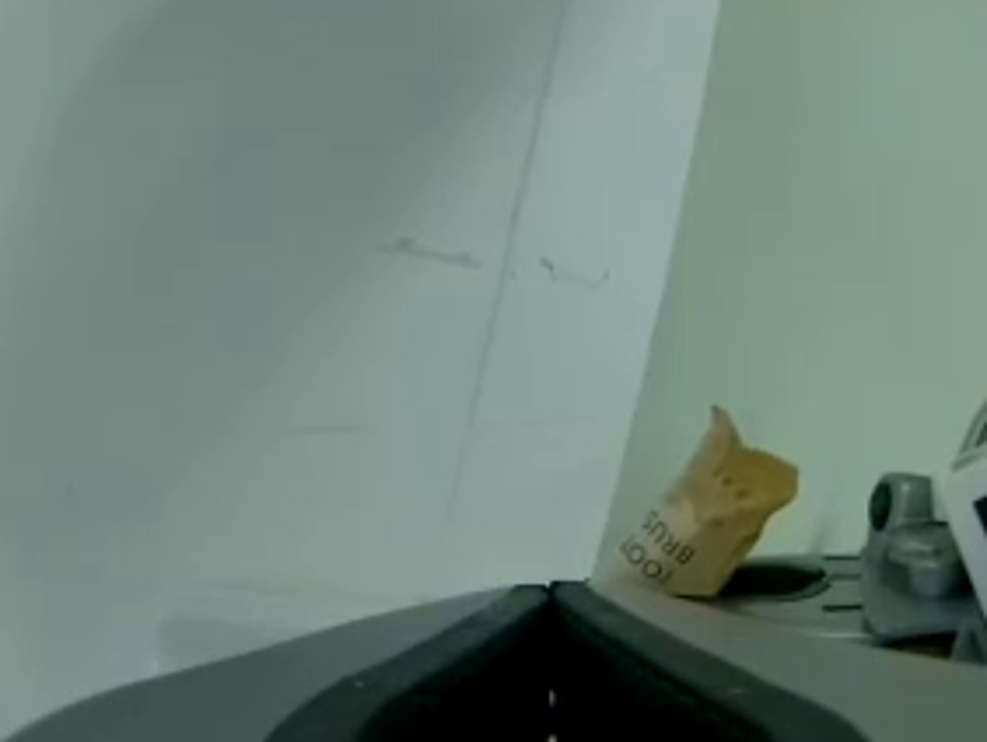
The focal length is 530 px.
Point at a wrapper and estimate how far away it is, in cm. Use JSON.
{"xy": [712, 498], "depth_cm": 15.1}
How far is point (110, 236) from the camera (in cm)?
19.7
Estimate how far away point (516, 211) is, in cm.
26.1
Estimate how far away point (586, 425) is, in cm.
29.1
